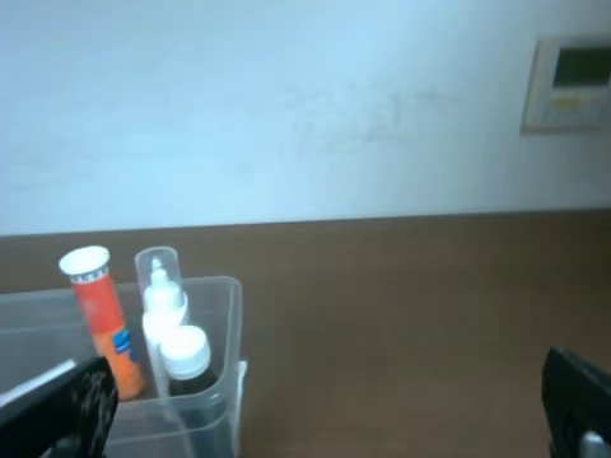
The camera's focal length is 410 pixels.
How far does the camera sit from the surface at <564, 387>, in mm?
84 mm
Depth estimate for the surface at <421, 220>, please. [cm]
64.7 cm
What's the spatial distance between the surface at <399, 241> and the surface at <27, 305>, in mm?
444 mm
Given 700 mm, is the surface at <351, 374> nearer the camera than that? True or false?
true
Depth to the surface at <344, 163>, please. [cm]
62.2 cm
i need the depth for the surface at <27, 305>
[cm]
34.8 cm
